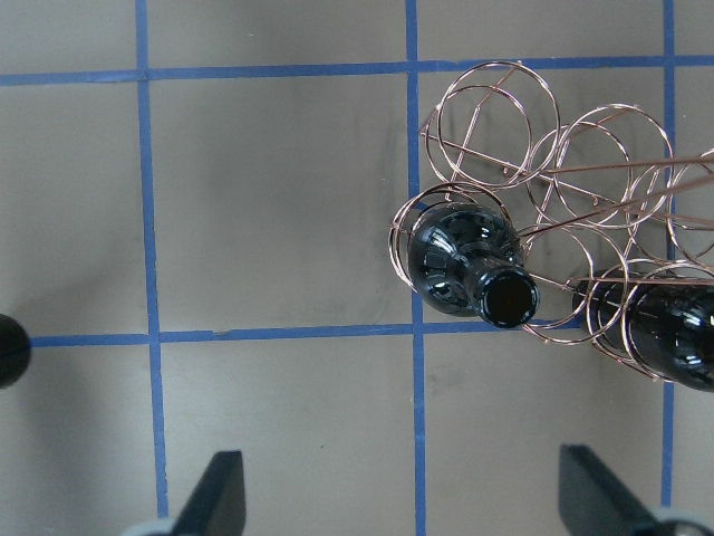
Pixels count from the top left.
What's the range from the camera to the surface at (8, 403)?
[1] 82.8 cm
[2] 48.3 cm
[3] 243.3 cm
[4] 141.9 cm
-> [2]
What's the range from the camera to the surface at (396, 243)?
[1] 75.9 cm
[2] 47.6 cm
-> [2]
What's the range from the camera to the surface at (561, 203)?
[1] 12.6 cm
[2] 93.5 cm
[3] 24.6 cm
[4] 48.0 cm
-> [4]
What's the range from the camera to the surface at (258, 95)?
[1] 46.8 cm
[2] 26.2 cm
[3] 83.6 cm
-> [1]
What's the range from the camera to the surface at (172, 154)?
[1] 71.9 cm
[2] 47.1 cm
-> [2]
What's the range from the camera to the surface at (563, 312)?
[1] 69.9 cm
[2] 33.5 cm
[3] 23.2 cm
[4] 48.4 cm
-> [4]
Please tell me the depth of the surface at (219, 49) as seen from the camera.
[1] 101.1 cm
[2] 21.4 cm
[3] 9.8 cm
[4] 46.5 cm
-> [4]
